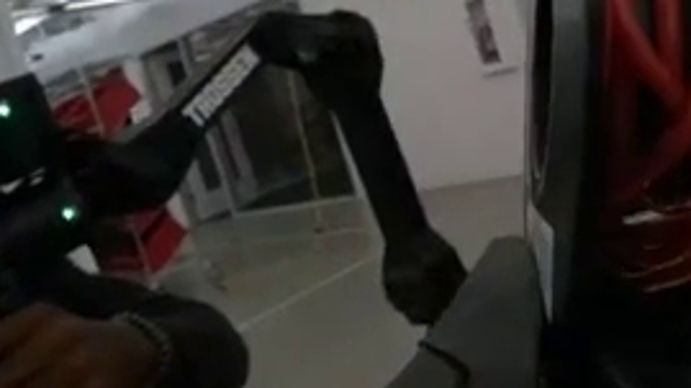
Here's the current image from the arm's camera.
i need the depth for the surface at 484,158
(Unit: metres) Answer in JSON. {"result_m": 5.60}
i need the depth for the surface at 407,265
(Unit: metres) Answer in JSON. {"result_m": 0.84}
i need the depth for the surface at 458,16
(Unit: metres) Answer in JSON. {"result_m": 5.46}
i need the depth for the surface at 687,232
(Unit: metres) Answer in JSON. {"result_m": 0.10}
i need the depth for the surface at 402,75
(Unit: metres) Answer in JSON. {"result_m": 5.69}
i need the depth for the surface at 142,32
(Unit: metres) Answer in JSON. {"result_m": 5.76}
Camera distance of the surface at 515,276? (Unit: metres) Answer in JSON. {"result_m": 0.09}
